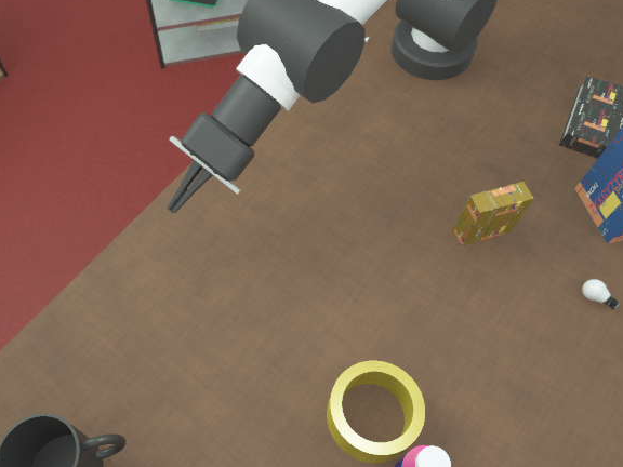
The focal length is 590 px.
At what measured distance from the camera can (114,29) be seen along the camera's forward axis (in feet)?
6.55

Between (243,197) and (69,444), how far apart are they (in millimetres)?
385

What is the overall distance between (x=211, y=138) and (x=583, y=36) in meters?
0.69

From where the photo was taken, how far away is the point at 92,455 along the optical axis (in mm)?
590

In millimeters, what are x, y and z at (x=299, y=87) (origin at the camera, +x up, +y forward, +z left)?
(159, 644, 15)

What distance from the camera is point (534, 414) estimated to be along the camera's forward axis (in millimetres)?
691

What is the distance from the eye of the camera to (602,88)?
36.22 inches

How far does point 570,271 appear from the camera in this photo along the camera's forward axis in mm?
789

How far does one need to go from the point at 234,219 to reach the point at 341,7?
0.30 meters

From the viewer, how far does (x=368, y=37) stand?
97.9cm

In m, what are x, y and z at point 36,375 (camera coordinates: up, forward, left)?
(-0.169, 0.672, 0.328)

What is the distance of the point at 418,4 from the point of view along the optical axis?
0.88 meters

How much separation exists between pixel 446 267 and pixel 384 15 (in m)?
0.48

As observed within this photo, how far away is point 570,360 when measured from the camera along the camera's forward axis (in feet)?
2.38

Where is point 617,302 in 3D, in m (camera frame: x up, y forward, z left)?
(-0.084, 0.751, -0.368)

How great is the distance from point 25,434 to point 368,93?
2.192 ft

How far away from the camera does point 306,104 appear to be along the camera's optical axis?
2.991 feet
